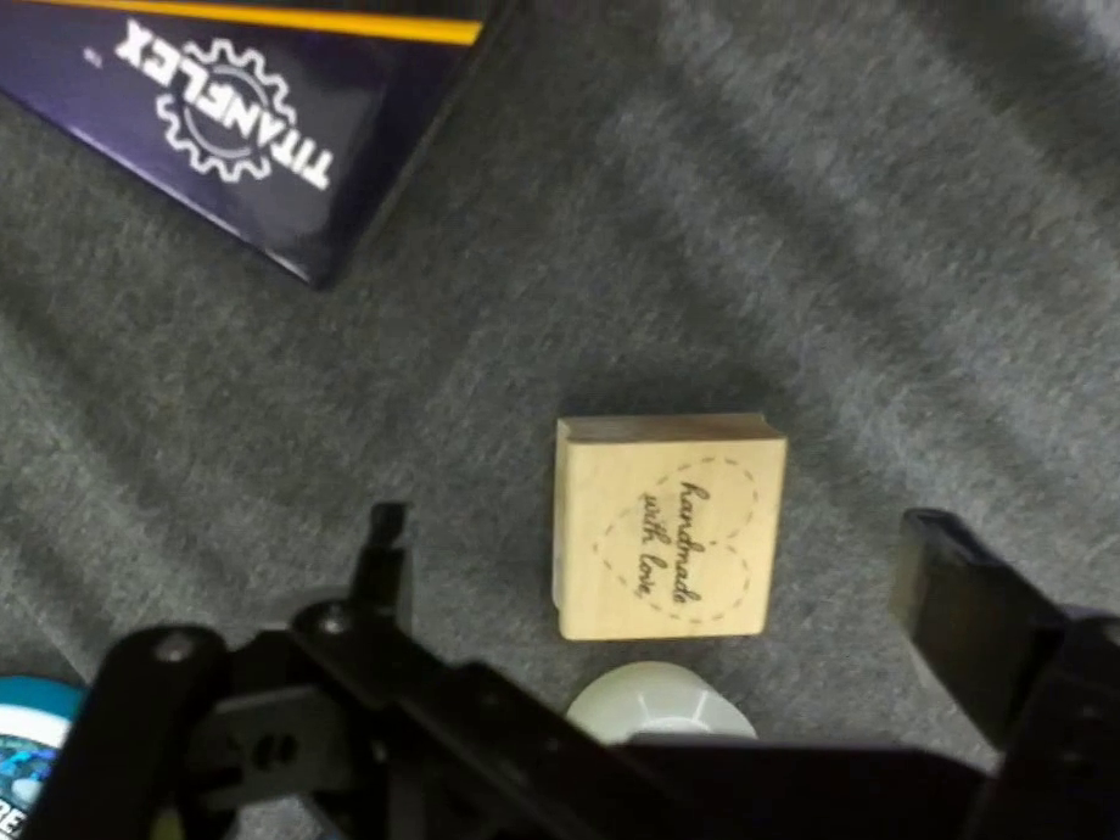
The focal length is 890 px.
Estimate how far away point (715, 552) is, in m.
0.204
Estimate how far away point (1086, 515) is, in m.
0.234
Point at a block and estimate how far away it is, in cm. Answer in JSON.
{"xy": [670, 533], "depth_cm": 20.1}
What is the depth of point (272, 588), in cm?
22.9
